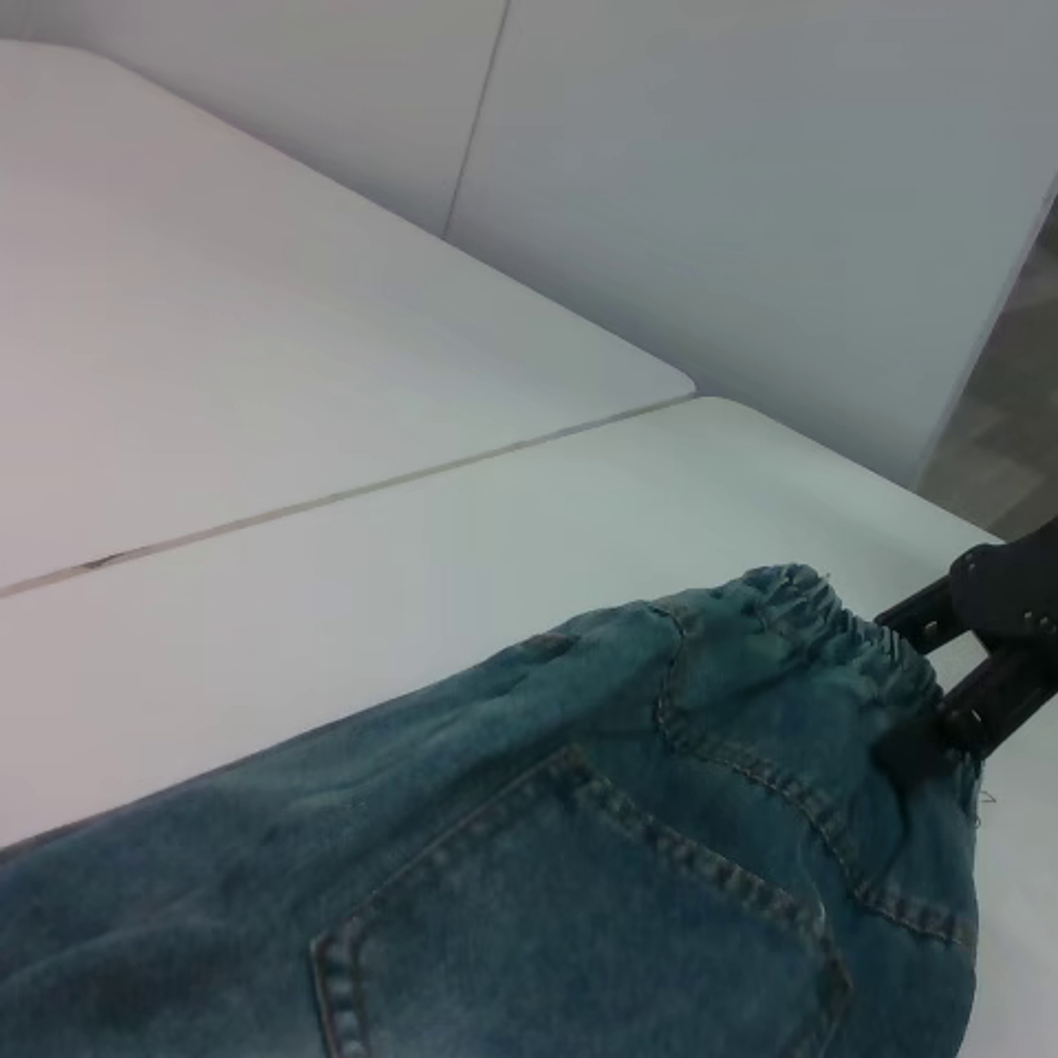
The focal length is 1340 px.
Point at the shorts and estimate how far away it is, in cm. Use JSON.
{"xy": [576, 882], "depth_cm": 36.8}
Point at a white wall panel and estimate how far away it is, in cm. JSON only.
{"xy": [772, 199], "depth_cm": 83.5}
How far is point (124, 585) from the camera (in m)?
0.444
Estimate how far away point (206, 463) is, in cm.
53.4
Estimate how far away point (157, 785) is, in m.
0.368
